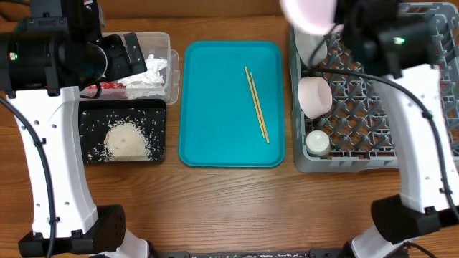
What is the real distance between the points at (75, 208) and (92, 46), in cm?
23.1
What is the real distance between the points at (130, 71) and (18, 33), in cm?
18.7
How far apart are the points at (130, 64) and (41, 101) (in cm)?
20.0
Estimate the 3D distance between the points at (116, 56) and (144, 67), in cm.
4.6
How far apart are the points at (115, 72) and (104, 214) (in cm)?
22.4
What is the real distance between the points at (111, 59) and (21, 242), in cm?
28.6
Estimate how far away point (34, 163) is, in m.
0.37
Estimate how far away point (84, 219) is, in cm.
39.6
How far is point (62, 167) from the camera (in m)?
0.37
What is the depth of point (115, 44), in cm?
52.1
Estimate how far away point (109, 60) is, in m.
0.51
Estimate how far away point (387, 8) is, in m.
0.43
